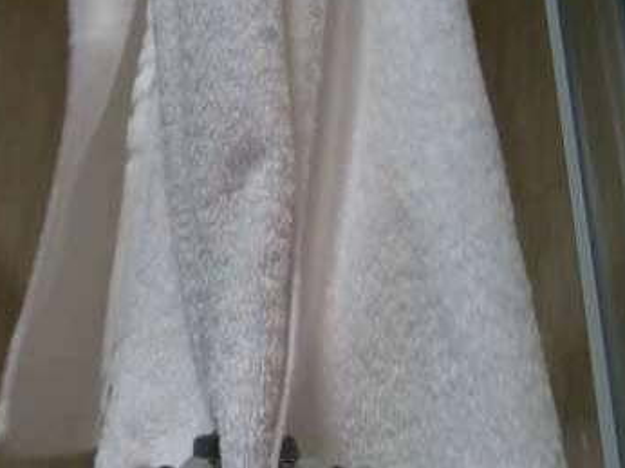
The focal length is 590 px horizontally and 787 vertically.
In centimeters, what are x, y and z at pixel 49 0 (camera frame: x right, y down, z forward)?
(-49.4, -33.1, 104.7)

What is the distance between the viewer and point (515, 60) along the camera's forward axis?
1.113 metres

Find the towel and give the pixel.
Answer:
[353,232]

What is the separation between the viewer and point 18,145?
93.7cm

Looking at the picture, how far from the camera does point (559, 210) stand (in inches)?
37.88

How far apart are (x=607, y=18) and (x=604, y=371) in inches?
10.08

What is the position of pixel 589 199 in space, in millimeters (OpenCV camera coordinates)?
(201, -18, 472)

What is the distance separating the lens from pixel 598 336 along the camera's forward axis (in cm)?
43.0

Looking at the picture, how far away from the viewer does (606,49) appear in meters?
0.549

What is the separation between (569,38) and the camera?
0.528 metres

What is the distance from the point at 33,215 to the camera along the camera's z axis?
36.69 inches

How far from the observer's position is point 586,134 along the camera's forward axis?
1.632 ft
